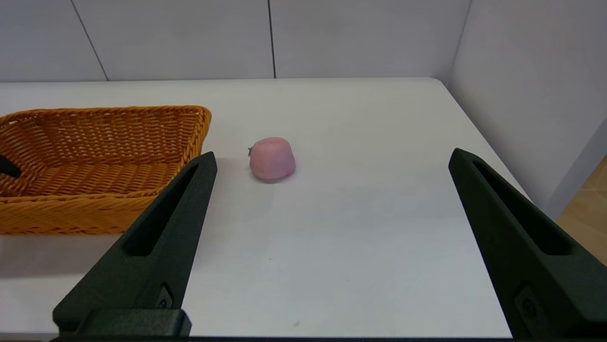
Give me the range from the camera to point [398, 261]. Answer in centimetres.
33.6 cm.
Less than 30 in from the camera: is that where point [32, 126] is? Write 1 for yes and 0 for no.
1
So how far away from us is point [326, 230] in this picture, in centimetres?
37.3 cm.
